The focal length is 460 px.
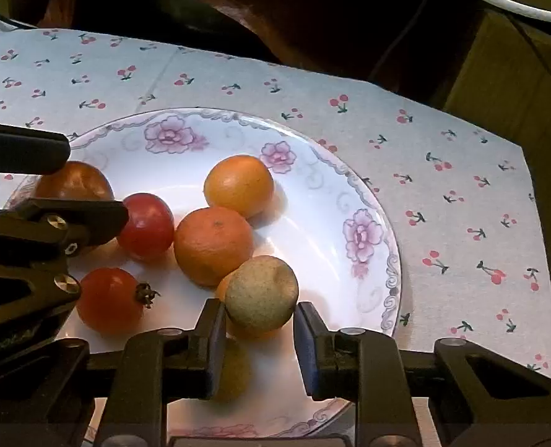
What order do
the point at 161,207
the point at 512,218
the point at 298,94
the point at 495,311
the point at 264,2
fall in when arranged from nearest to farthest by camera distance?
the point at 161,207 < the point at 495,311 < the point at 512,218 < the point at 298,94 < the point at 264,2

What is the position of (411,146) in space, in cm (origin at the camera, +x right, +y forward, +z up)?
(9.0, 29.2, 5.1)

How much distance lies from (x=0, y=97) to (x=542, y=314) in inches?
15.00

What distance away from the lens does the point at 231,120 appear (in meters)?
0.242

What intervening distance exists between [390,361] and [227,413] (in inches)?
4.00

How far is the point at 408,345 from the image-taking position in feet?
0.677

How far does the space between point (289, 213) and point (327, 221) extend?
0.020m

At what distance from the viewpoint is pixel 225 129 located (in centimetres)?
24.4

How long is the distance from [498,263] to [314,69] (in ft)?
0.721

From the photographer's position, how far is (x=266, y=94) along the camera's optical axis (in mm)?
308

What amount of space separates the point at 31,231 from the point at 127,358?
5.0cm

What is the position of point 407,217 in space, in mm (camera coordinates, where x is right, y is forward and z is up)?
(75, 256, 3)

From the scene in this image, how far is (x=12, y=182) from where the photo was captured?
23.7cm

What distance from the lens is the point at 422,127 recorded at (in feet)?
0.994

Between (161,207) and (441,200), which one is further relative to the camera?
(441,200)

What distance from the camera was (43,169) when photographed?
0.167 m

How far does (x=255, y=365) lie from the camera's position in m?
0.185

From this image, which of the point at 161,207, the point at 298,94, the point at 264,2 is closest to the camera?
the point at 161,207

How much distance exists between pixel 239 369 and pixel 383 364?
0.098 metres

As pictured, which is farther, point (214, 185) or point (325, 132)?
point (325, 132)

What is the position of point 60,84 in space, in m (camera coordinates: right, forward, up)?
(-0.156, 0.297, 0.100)

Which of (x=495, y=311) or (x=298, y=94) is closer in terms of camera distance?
(x=495, y=311)

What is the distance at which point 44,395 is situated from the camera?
0.213ft
